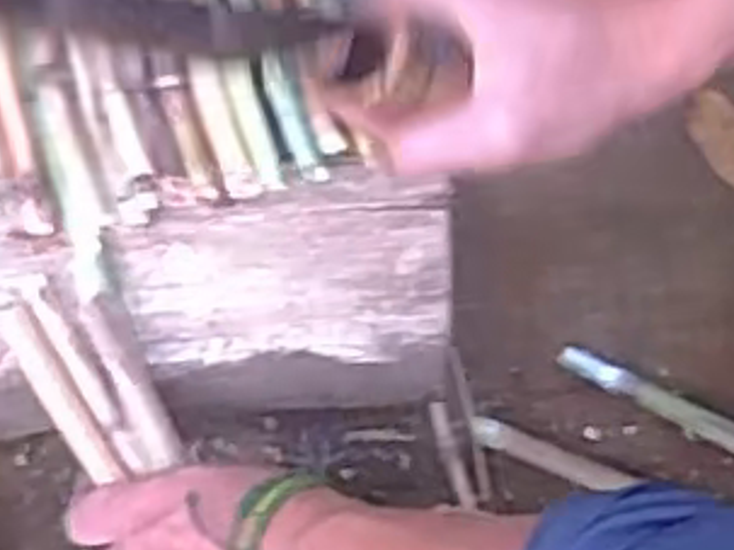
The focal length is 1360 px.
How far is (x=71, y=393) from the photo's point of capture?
2.133 ft

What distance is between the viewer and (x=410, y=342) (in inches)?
25.41

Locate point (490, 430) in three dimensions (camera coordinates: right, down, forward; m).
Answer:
(0.067, 0.083, 0.734)

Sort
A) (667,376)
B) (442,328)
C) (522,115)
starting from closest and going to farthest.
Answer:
(522,115) → (442,328) → (667,376)

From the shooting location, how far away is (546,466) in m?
0.741

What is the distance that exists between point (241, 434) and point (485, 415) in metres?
0.136

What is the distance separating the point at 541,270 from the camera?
2.548 feet

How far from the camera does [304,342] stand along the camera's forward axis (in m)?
0.649

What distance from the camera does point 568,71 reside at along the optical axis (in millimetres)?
439

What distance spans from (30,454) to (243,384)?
172 mm

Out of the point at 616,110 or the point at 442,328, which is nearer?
the point at 616,110

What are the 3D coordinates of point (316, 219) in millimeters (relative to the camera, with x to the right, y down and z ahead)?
(-24, -27, 654)

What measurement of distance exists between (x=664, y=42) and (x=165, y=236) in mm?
302

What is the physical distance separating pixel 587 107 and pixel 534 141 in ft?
0.070

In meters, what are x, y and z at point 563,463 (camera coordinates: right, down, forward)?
(0.108, 0.103, 0.741)

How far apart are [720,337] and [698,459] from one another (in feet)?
0.231

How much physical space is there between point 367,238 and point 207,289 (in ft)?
0.263

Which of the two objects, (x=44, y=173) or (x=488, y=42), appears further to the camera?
(x=44, y=173)

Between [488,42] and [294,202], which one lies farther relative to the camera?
[294,202]

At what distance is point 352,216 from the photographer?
652 mm

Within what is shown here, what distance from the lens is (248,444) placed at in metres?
0.765

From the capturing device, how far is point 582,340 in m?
0.763

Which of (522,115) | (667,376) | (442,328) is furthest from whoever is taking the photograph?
(667,376)
